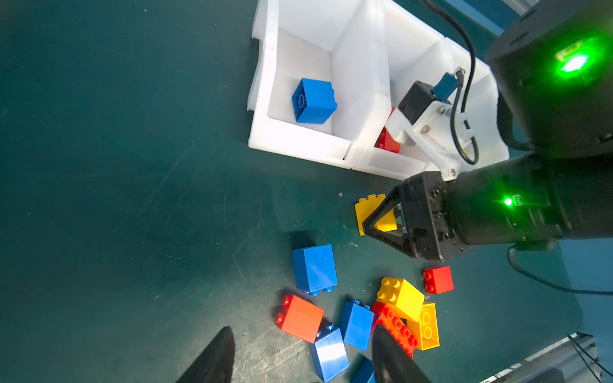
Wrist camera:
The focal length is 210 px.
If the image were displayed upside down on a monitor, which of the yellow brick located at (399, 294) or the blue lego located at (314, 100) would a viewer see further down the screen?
The blue lego.
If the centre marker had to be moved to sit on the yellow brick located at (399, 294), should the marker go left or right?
Right.
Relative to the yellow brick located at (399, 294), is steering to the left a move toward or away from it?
Away from.
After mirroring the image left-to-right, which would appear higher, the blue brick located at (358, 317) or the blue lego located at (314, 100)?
The blue lego.
